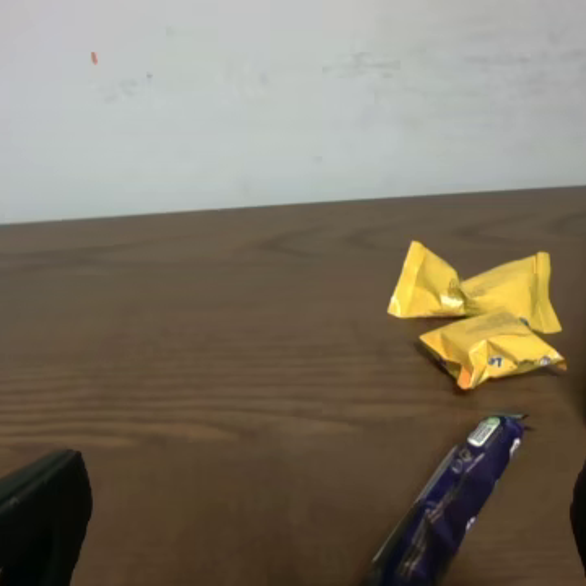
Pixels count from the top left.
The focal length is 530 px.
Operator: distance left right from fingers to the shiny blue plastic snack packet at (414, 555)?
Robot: 3.7 cm right
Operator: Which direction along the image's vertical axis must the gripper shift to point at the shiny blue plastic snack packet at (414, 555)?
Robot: down
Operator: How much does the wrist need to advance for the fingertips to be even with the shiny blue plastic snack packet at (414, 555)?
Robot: 7.5 cm
